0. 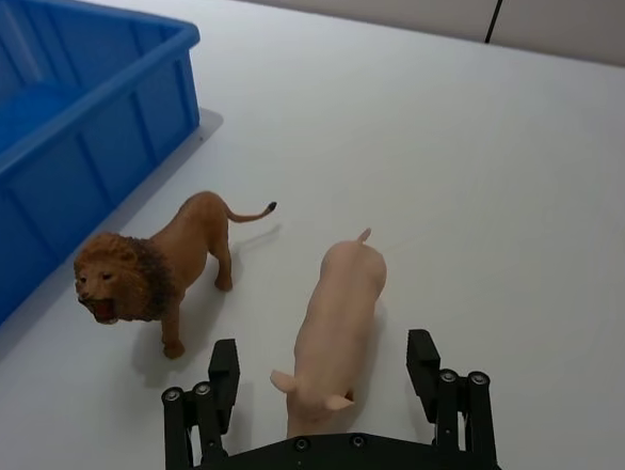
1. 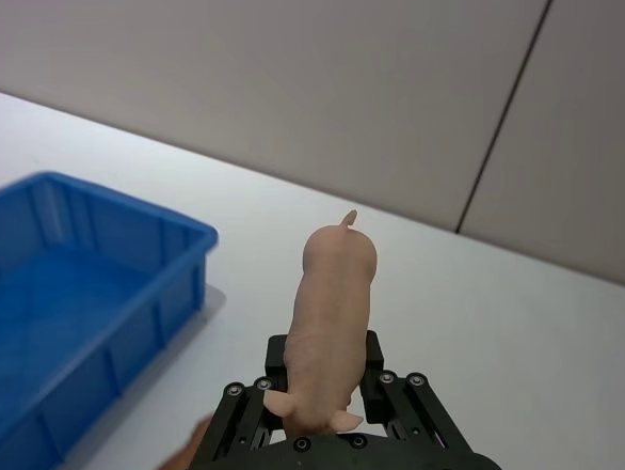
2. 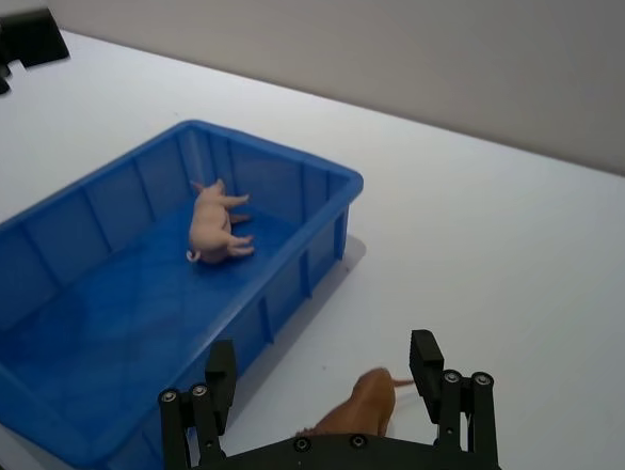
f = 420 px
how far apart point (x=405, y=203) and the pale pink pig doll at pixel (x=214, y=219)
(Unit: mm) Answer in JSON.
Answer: {"estimate_mm": 182}
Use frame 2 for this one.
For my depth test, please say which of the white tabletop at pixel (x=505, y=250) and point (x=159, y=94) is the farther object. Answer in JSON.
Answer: {"estimate": "point (x=159, y=94)"}
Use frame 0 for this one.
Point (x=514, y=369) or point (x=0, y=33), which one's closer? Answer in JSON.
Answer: {"estimate": "point (x=514, y=369)"}
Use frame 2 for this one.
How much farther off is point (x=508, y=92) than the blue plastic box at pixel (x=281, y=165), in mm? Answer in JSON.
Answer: {"estimate_mm": 119}
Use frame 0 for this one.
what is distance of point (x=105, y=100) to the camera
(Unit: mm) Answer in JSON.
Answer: {"estimate_mm": 222}
